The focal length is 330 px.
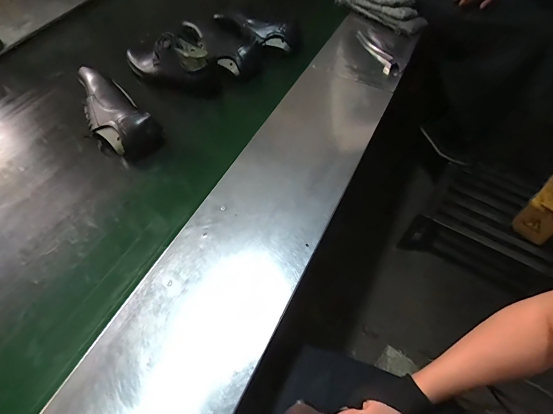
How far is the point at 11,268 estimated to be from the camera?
1.838 feet

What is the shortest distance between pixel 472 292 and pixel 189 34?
133.7 centimetres

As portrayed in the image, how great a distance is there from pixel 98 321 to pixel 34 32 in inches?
36.30

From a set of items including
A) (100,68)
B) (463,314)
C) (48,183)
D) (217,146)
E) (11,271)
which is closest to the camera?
(11,271)

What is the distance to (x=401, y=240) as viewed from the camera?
4.287ft

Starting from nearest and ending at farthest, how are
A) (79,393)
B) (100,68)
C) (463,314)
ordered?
(79,393) → (100,68) → (463,314)

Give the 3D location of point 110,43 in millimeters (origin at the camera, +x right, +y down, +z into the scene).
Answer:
(-577, -566, 1143)

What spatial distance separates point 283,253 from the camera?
547 millimetres

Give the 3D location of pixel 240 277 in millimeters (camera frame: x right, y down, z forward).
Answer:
(-57, 114, 527)

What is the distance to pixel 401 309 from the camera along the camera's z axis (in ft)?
4.402

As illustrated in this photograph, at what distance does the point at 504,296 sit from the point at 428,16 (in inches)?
40.86

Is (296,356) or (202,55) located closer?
(296,356)

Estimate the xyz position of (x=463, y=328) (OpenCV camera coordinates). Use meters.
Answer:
(0.738, 0.481, 1.299)

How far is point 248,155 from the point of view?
64.6 centimetres

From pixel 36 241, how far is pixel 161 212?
224mm

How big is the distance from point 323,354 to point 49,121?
31.02 inches

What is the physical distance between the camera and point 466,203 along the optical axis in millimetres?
1198

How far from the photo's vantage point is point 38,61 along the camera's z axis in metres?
0.986

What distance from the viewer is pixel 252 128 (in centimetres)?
90.7

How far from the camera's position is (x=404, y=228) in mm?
1275

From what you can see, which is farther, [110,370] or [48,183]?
[48,183]

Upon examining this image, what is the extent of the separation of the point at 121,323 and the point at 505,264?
1.300 meters

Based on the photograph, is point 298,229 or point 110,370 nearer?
point 110,370
